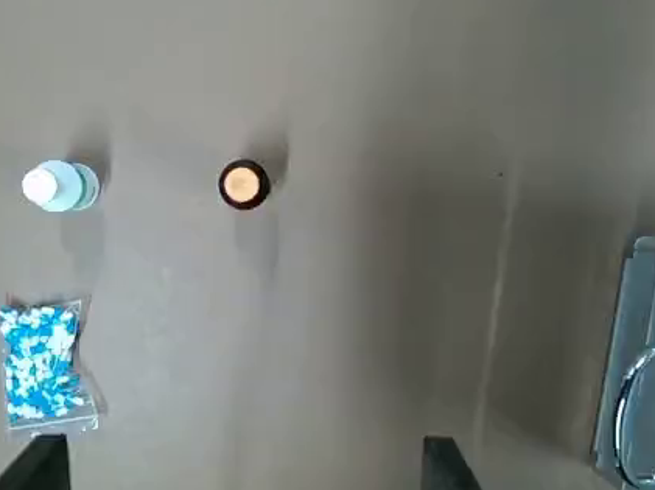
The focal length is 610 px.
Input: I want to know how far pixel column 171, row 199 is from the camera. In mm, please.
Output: approximately 591 mm
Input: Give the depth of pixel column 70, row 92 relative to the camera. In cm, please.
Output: approximately 57.3 cm
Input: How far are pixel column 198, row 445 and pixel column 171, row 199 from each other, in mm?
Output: approximately 254 mm
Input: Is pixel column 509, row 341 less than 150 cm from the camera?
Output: yes
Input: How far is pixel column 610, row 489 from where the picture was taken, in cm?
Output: approximately 65.5 cm
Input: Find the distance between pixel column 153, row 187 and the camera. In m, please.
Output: approximately 0.588 m
